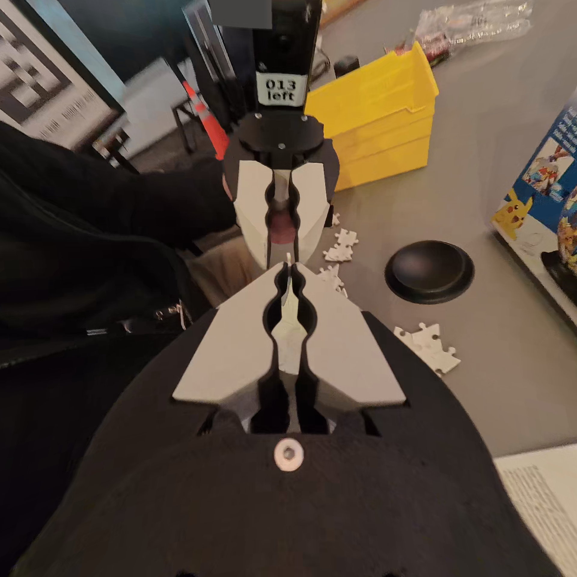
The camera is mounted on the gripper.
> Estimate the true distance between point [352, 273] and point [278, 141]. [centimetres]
19.2
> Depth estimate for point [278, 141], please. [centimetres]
20.0
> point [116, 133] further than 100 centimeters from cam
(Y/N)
Y
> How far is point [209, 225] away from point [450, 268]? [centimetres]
32.4
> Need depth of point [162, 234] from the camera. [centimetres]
38.7
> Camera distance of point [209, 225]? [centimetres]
37.0
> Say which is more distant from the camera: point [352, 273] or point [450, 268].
point [352, 273]
